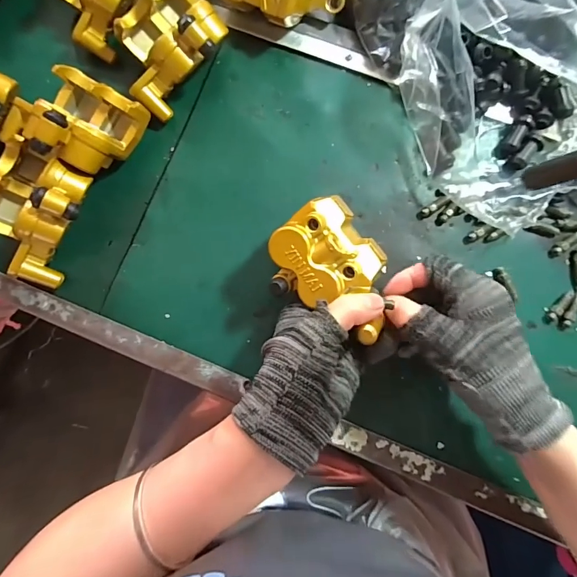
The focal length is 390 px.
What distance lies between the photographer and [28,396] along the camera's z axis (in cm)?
103.4

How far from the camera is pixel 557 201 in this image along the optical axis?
0.319m

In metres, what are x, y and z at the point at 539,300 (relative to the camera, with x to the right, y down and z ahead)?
(0.195, 0.005, 0.324)

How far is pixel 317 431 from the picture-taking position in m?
0.238

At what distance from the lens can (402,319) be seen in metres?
0.251

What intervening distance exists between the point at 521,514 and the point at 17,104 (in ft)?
1.584

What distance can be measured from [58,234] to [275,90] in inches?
8.33

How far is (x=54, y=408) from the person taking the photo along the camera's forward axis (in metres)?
1.090

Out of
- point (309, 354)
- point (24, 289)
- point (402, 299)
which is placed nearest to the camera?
point (309, 354)

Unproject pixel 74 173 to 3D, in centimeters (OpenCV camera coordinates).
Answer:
(-16.1, -8.8, 27.7)

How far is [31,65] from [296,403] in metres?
0.364

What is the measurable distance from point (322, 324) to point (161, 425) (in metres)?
0.325

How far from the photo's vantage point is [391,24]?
0.299 m

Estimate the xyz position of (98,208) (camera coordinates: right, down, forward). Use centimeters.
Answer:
(-15.9, -6.9, 31.4)

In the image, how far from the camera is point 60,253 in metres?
0.312

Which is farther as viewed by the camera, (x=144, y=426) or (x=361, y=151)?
(x=144, y=426)

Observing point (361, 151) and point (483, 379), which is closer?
point (483, 379)

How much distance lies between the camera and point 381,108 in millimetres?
319

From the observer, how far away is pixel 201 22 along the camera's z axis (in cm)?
27.9

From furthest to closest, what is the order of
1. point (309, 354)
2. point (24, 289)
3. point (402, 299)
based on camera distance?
point (24, 289) → point (402, 299) → point (309, 354)

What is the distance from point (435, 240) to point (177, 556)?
10.72 inches

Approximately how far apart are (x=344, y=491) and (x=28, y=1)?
1.687 ft

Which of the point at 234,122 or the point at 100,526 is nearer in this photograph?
the point at 100,526
